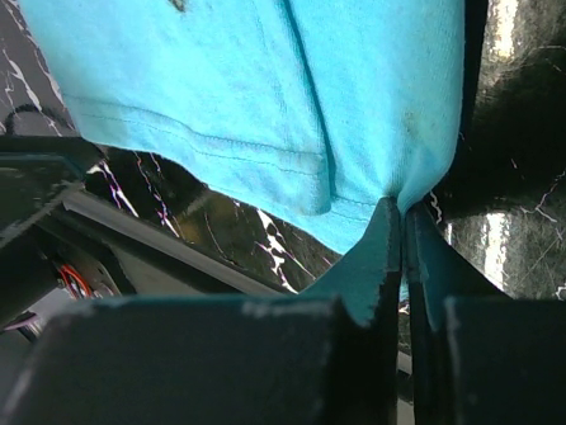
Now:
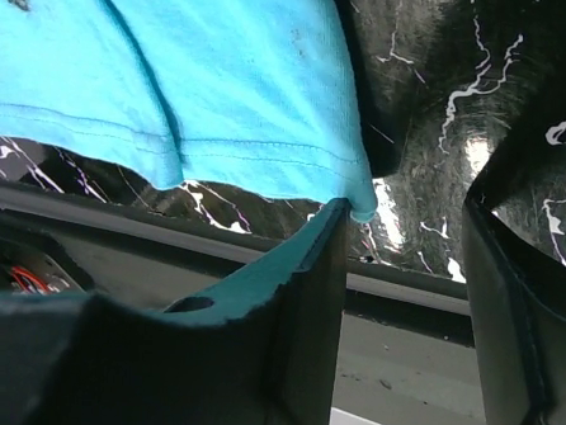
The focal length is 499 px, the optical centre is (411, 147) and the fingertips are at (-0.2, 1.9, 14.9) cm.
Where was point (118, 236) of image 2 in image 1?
[174, 262]
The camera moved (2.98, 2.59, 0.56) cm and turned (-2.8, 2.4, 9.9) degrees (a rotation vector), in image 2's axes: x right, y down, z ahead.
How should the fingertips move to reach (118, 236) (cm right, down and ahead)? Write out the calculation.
In image 1: (174, 262)
Lens distortion: small
Corrected for the turn = (174, 262) rotated by (2.8, -2.4, -9.9) degrees = (173, 280)
Shift in x = 173 - 118 = 55 px
Pixels from centre = 173 - 411 = -238 px
Depth = (focal length * move right - pixels from centre * move ahead) / shift = (499 * 2.98 - (-238) * 0.56) / 55 = (1487.02 - (-133.28)) / 55 = 1620.3 / 55 = 29.5 cm
Right of the camera ~ -17.5 cm
Down from the camera ~ 5.3 cm
Offset = (right, down, depth) - fingertips = (-17.5, 5.3, 29.5) - (-0.2, 1.9, 14.9) = (-17.3, 3.4, 14.6) cm
Between the fingers? no
